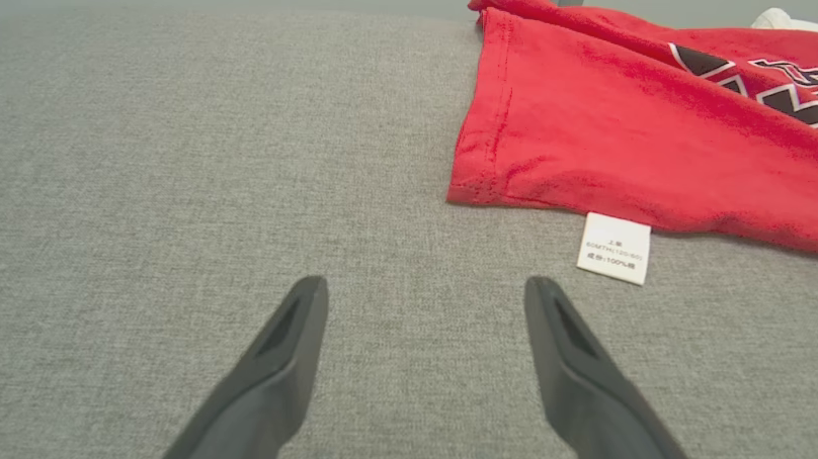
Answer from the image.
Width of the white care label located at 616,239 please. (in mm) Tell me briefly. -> I'd say 27 mm.
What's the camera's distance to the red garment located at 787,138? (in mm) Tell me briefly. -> 249 mm, roughly.
